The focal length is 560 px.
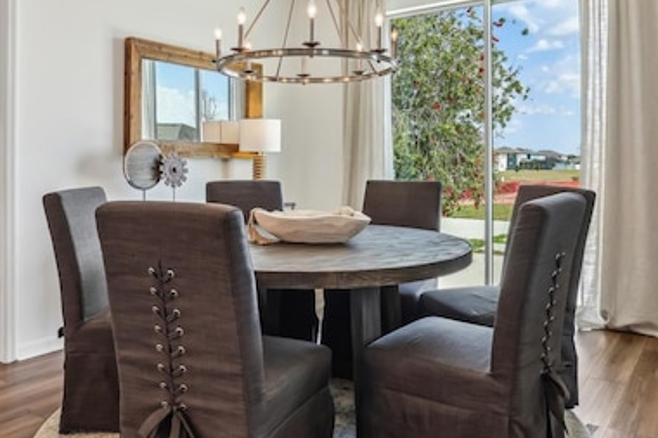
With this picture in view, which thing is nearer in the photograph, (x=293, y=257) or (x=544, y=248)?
(x=544, y=248)

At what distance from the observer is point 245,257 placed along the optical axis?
55.6 inches

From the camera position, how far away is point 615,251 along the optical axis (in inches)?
140

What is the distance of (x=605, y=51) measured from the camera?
3.50m

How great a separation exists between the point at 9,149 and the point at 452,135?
3025 mm

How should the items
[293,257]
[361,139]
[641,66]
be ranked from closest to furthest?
[293,257] < [641,66] < [361,139]

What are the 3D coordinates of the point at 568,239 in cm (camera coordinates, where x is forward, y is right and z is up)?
(178, 76, -6)

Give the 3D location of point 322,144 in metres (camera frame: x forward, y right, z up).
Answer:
(4.87, -0.06, 0.67)

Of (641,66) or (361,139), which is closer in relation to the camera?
(641,66)

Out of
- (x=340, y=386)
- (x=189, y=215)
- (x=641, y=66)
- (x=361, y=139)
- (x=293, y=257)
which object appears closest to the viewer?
(x=189, y=215)

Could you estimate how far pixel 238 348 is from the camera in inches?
57.0

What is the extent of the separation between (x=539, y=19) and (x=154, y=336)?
11.7 ft

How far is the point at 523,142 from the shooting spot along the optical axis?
160 inches

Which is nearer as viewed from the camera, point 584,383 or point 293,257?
point 293,257

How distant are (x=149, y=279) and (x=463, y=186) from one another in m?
3.27

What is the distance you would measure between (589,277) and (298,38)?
3.06m

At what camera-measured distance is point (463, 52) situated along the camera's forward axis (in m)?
4.23

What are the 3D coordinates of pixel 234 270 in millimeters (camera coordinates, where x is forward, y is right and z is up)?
(1393, -236, -125)

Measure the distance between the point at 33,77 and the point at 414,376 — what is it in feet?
8.50

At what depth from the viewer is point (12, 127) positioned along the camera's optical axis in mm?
2926

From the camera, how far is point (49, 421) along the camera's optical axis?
235 cm

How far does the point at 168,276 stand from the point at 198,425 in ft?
1.36

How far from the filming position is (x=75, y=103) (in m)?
3.24
